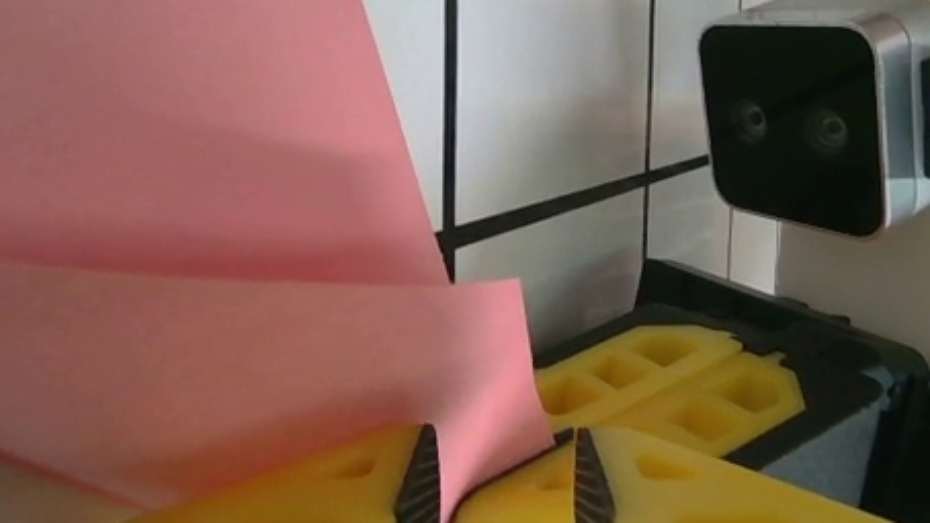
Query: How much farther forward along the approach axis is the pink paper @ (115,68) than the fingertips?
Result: 0.7 cm
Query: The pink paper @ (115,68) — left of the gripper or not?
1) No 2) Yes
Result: 2
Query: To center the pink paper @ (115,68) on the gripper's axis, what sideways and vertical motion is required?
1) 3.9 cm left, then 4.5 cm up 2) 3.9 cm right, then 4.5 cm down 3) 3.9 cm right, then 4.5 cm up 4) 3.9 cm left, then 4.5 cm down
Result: 1
